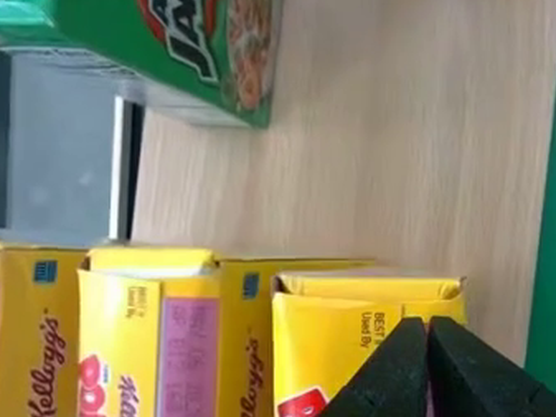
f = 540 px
Input: Distance from the point at (431, 46) to the point at (205, 406)?
A: 17.6 cm B: 83.5 cm C: 38.3 cm D: 181.7 cm
Output: A
Input: Distance from the point at (53, 368) to the point at (202, 307)?
A: 15.2 cm B: 7.1 cm C: 3.4 cm
Output: B
Input: Distance from the point at (324, 218) to the point at (65, 396)?
A: 12.2 cm B: 21.3 cm
Output: A
Input: What distance separates the point at (205, 406) from the camera?
A: 47.1 cm B: 12.3 cm C: 6.3 cm D: 24.1 cm
Output: B
